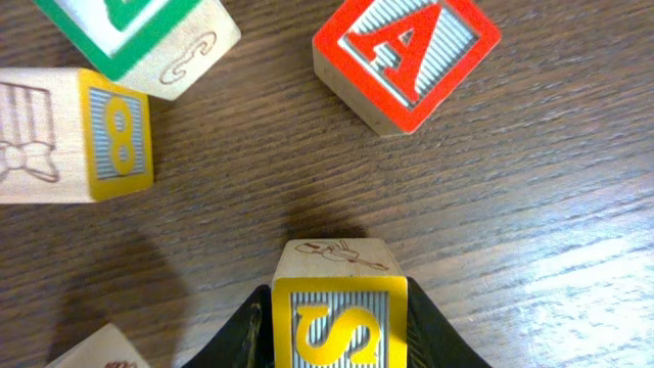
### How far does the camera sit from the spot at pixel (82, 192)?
7.5cm

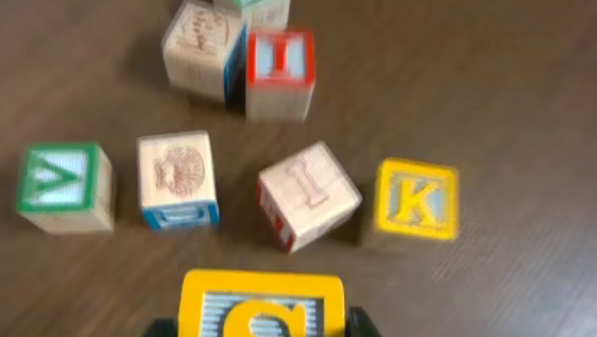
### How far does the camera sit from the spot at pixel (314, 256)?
21.1cm

